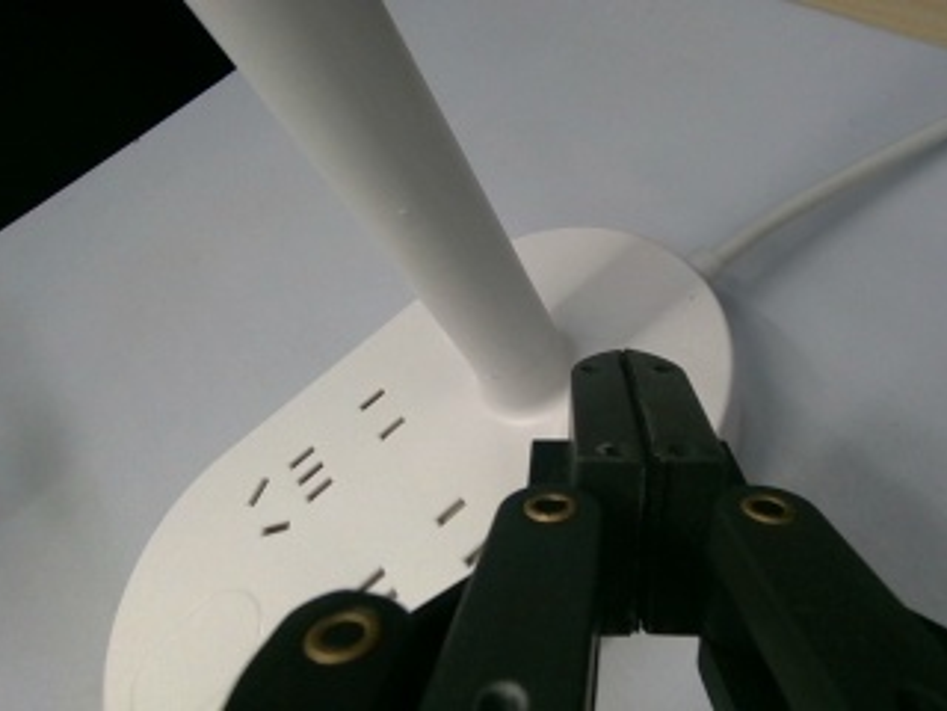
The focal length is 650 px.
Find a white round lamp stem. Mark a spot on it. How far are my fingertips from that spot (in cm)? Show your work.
Where the fingertips would meet: at (606, 392), depth ≈ 11.2 cm
White round lamp stem: at (318, 51), depth ≈ 8.4 cm
Ahead = object depth - fingertip depth = 8.4 - 11.2 = -2.8 cm
Right of the fingertips ≈ -4.0 cm
Down from the fingertips ≈ -4.7 cm
Total distance = √(ahead² + right² + down²) = √((-2.8)² + (-4.0)² + (-4.7)²) = 6.8 cm
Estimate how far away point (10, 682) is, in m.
0.201
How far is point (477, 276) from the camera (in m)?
0.123
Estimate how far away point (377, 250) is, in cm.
26.0
